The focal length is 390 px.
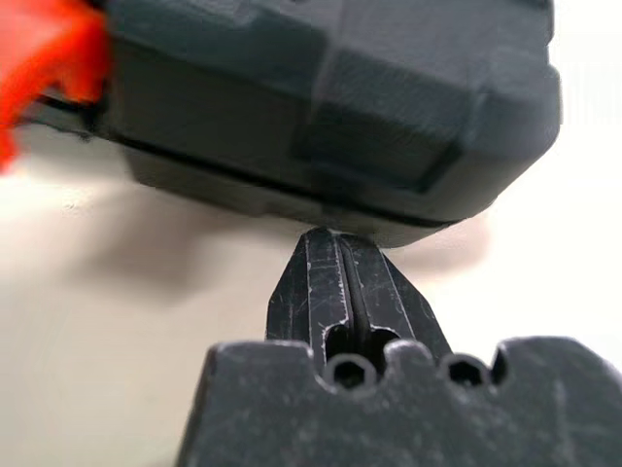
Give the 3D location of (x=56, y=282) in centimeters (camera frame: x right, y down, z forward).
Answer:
(-6.7, 1.4, 10.2)

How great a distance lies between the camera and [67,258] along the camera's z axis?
105mm

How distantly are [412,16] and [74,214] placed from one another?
0.10 metres

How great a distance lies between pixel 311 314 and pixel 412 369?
0.059 ft

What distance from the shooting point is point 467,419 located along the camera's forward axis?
0.152 ft

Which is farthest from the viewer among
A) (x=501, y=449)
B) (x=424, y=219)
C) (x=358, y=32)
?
(x=424, y=219)

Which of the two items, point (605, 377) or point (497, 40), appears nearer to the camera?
point (605, 377)

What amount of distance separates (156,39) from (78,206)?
6.8 centimetres

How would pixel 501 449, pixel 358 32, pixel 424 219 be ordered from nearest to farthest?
1. pixel 501 449
2. pixel 358 32
3. pixel 424 219

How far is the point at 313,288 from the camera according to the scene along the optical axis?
2.71 inches

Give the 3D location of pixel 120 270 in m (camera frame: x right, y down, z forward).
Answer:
(-0.053, 0.011, 0.107)

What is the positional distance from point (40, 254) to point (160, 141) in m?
0.05

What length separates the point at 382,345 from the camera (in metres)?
0.06

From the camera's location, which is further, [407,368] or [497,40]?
[497,40]

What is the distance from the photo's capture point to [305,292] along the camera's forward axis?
2.69 inches

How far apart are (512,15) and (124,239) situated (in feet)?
0.36

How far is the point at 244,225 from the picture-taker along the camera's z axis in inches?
4.63

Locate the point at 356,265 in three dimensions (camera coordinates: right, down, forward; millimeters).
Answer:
(10, 7, 76)

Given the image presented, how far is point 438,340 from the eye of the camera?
0.06 meters

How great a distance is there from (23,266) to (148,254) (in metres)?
0.03

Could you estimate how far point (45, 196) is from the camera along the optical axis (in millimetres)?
107

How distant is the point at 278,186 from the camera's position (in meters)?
0.09
